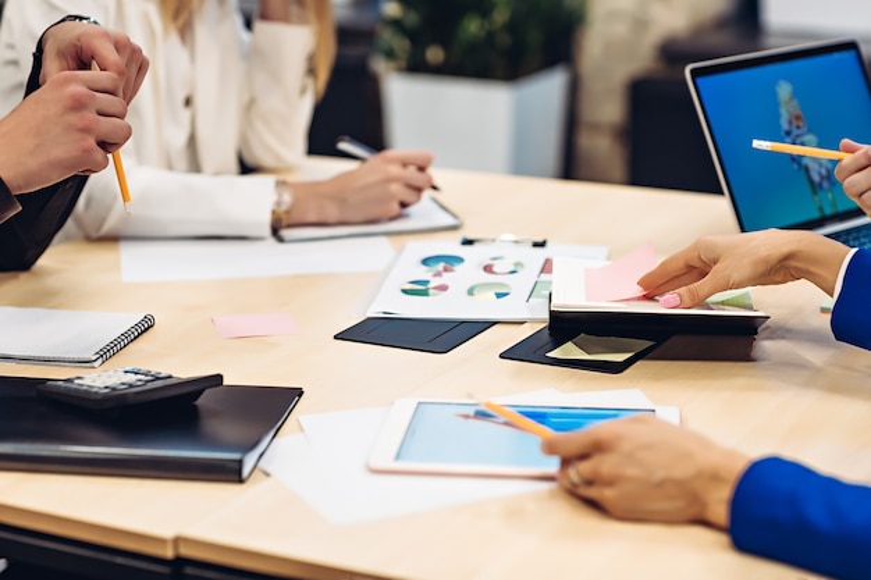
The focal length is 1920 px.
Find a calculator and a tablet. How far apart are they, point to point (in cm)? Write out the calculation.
Calculator: pixel (127, 388), depth ≈ 158.8 cm
Tablet: pixel (480, 438), depth ≈ 157.3 cm
Difference across the image ≈ 29.4 cm
Depth difference = 158.8 − 157.3 = 1.5 cm
Total distance = √(difference across the image² + depth difference²) = √(29.4² + 1.5²) = 29.4 cm
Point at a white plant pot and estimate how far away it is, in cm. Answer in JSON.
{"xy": [480, 120], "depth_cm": 377.0}
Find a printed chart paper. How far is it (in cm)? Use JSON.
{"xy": [475, 281], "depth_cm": 195.6}
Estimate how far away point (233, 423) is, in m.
1.583
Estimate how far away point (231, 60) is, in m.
2.426
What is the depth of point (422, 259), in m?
2.034
